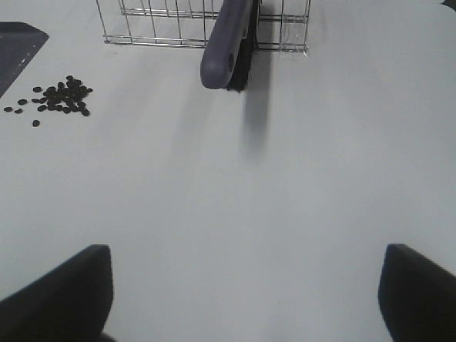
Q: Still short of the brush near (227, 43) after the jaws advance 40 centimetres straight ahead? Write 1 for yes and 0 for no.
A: 0
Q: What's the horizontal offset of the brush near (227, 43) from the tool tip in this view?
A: That's 0.5 inches left.
